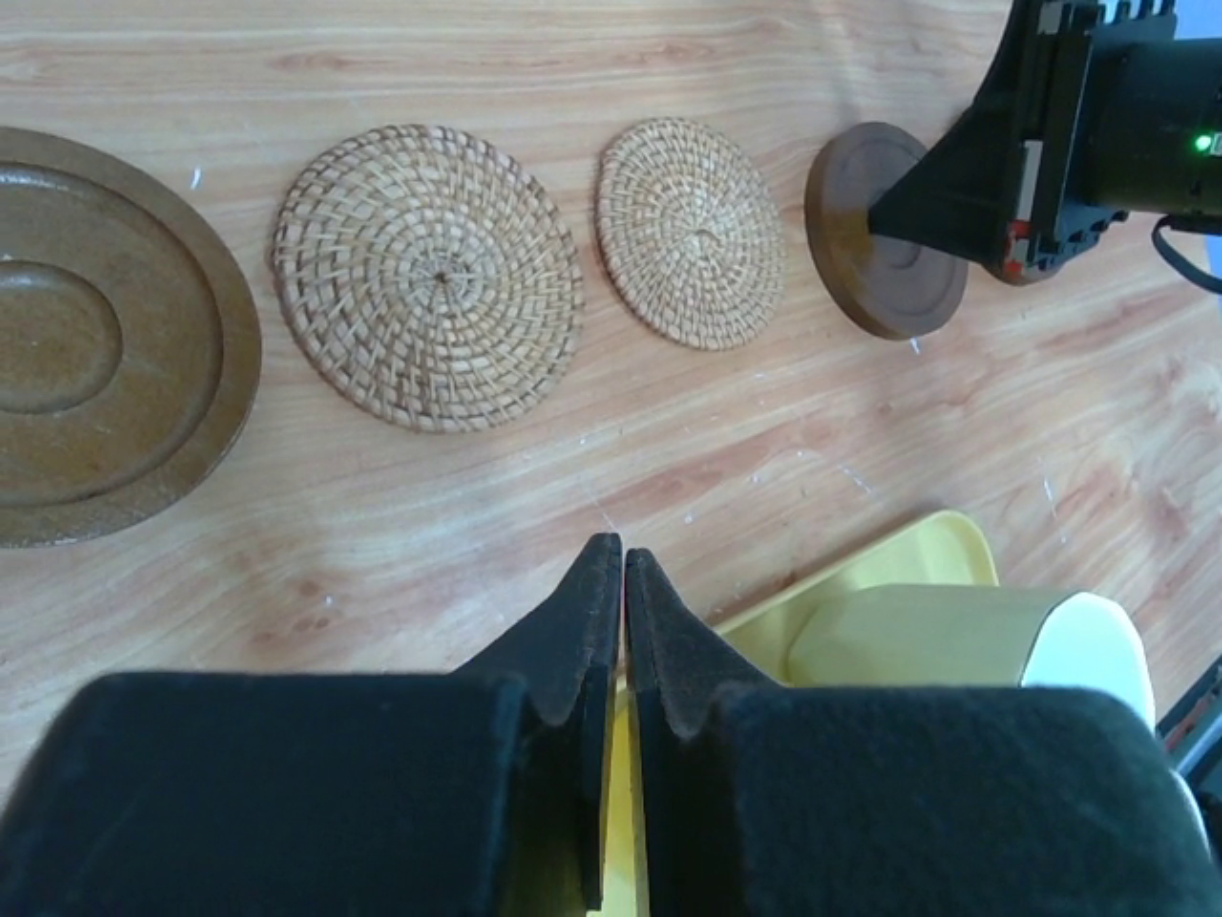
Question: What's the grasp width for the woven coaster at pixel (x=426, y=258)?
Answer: 105 mm.

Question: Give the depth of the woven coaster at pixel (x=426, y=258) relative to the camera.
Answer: 252 mm.

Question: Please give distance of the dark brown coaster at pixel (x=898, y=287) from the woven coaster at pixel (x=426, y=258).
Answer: 236 mm.

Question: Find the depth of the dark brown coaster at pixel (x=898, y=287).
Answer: 369 mm.

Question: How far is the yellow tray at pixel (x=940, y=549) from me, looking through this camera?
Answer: 375 mm.

